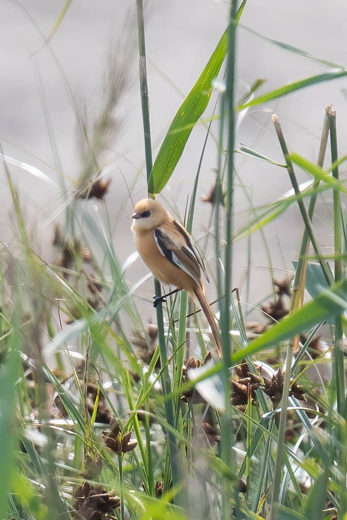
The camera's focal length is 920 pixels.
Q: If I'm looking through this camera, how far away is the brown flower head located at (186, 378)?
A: The image puts the brown flower head located at (186, 378) at a depth of 71.0 centimeters.
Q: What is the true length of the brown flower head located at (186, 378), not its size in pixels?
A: Measured end to end, the brown flower head located at (186, 378) is approximately 3.2 centimeters.
